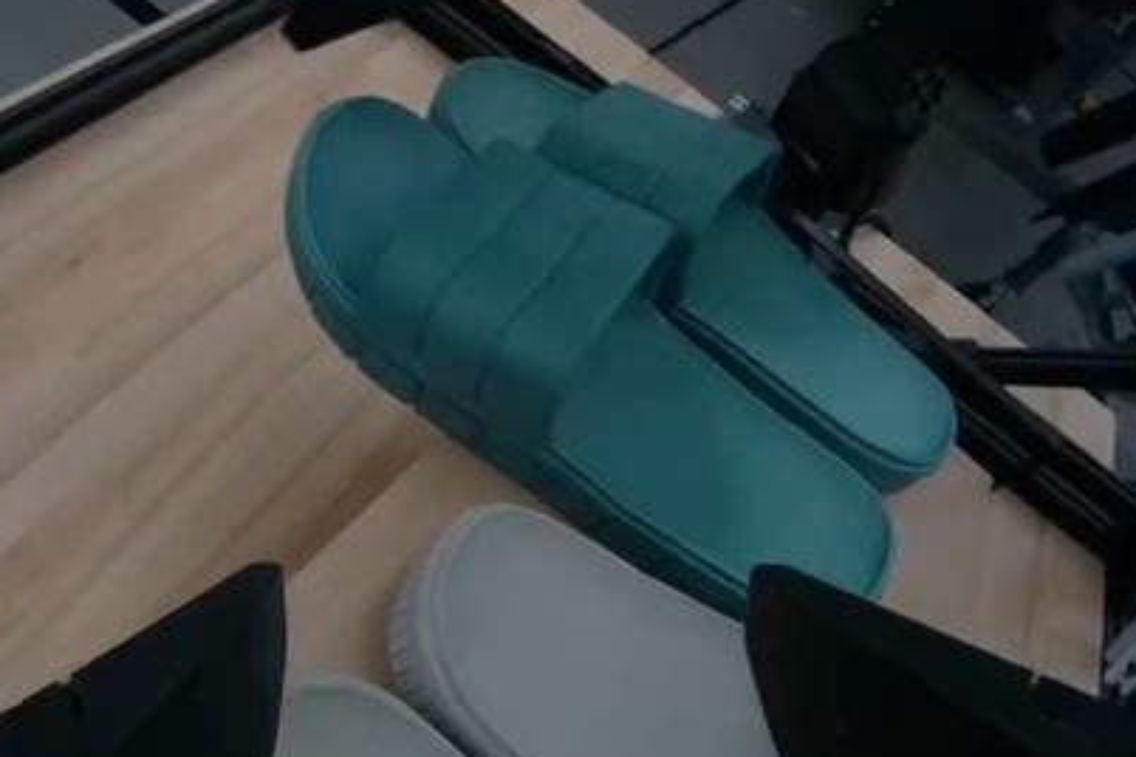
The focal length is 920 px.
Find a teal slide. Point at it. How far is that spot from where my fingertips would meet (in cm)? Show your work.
Where the fingertips would meet: pixel (520, 617), depth ≈ 11.0 cm
Teal slide: pixel (481, 266), depth ≈ 29.1 cm
Ahead = object depth − fingertip depth = 29.1 − 11.0 = 18.1 cm
Right of the fingertips ≈ 0.4 cm
Down from the fingertips ≈ -8.0 cm
Straight-line distance = √(ahead² + right² + down²) = √(18.1² + 0.4² + (-8.0)²) = 19.8 cm
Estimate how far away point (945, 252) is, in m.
2.048
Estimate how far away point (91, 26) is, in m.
1.775
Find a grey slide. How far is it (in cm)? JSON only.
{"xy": [572, 668], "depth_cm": 26.9}
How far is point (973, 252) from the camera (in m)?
2.019
